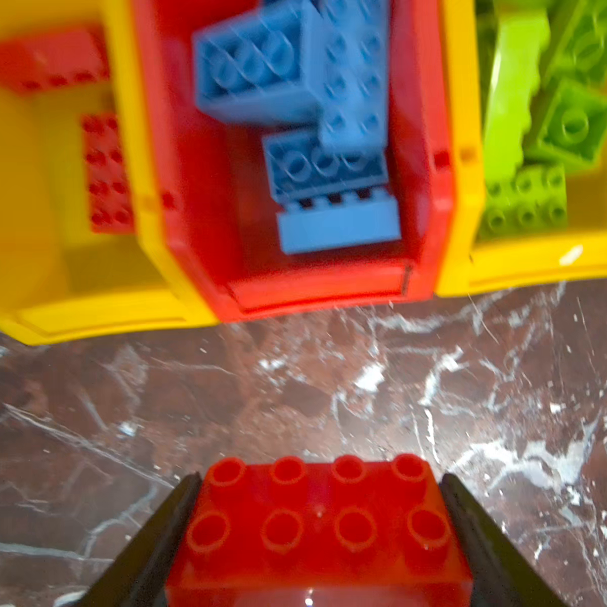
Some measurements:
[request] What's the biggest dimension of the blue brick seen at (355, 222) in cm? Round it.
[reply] 6 centimetres
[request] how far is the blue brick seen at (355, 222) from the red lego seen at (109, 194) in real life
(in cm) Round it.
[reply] 15 centimetres
